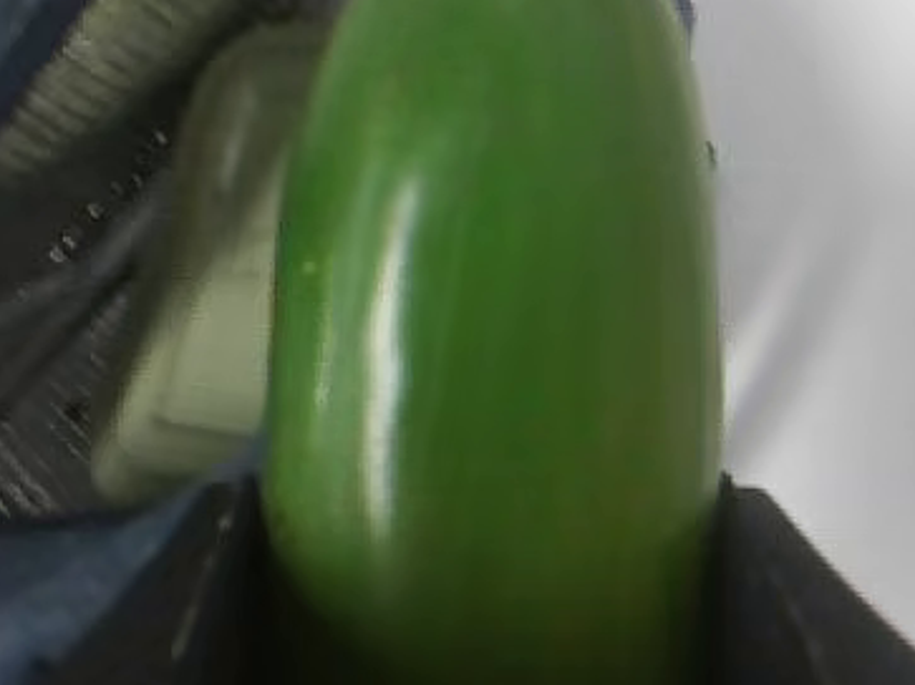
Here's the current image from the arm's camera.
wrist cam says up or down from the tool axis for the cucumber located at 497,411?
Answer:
Up
